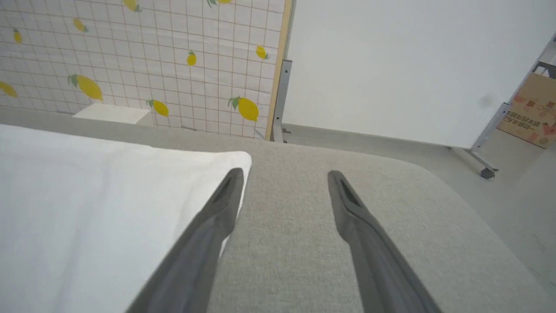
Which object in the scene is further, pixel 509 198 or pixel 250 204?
pixel 509 198

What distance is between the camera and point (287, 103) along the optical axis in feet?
3.185

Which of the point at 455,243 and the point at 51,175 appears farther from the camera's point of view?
the point at 455,243

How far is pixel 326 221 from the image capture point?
0.231 metres

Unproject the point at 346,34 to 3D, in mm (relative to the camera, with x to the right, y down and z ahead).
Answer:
(267, -468, 814)

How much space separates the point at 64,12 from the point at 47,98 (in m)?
0.362

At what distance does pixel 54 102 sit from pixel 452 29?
1601 mm

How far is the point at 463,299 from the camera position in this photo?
19.5 centimetres

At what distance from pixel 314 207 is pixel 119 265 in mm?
184

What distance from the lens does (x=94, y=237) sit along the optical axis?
0.168 metres

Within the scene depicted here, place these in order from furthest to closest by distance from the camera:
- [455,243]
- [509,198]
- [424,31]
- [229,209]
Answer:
[509,198] > [424,31] > [455,243] > [229,209]

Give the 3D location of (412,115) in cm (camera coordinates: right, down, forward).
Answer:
(65.3, -19.7, 102.5)

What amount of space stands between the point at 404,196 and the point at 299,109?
742mm

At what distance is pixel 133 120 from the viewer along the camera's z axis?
2.451 ft

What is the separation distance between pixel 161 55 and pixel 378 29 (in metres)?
0.798

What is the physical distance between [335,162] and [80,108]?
1020 millimetres

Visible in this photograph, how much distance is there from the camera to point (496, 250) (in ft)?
0.853

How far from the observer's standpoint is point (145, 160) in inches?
9.92

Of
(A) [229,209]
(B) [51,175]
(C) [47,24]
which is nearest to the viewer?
(A) [229,209]

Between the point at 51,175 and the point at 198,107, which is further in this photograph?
the point at 198,107

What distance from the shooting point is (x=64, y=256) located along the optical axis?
0.501 ft

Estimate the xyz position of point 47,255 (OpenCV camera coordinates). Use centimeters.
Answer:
(-17.3, 7.4, 15.1)

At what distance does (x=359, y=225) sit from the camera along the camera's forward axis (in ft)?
0.246
